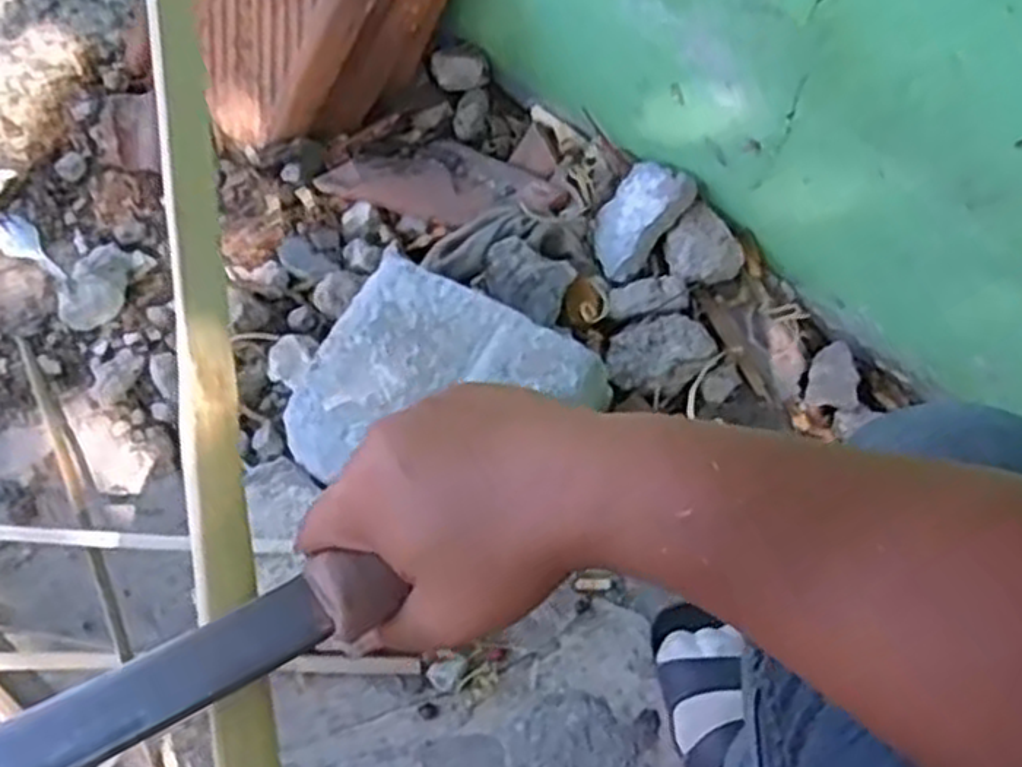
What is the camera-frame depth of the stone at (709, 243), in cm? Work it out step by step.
Edges: (677, 222), (735, 279)
Real span parallel to the image plane ≈ 7.4 cm
Span in pixels = √((735 − 677)² + (279 − 222)²) = 81 px
Focal length ≈ 990 px
Distance from the camera = focal length × real span / span in pixels = 990 × 7.4 / 81 = 90.4 cm
